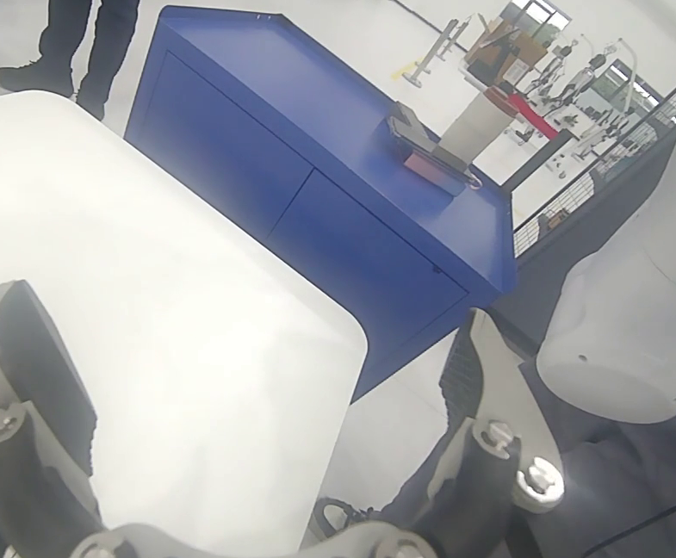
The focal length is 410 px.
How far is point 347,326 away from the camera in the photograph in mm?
584

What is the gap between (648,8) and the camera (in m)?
5.182

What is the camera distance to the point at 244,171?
2.066ft

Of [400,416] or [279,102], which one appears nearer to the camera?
[279,102]

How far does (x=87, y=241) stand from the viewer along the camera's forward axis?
1.375 ft

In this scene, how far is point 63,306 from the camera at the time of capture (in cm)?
35.5

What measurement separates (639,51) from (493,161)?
3203 mm

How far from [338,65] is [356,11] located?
5563 mm

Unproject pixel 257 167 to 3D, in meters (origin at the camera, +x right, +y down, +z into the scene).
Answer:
(-0.122, -0.170, 0.622)

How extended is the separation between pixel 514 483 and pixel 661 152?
1.925 meters

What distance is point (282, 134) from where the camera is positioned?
59.5cm

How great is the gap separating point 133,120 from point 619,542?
88.0 cm

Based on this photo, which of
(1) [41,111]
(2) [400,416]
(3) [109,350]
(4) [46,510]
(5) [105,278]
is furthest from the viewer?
(2) [400,416]

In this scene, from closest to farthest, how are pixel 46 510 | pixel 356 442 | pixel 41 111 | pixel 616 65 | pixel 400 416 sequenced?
pixel 46 510 < pixel 41 111 < pixel 356 442 < pixel 400 416 < pixel 616 65

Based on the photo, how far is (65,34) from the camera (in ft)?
4.590

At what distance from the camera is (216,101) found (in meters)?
0.596

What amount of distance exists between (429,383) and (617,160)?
121.3 cm

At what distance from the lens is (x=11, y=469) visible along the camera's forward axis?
0.194ft

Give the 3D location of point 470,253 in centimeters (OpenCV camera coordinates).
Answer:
(18.8, -3.6, 63.5)

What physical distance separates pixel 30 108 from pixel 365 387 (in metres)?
0.666

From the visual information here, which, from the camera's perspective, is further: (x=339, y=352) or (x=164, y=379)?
(x=339, y=352)

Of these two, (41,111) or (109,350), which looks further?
(41,111)

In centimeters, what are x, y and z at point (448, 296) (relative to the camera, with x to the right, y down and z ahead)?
(15.6, 2.6, 62.6)
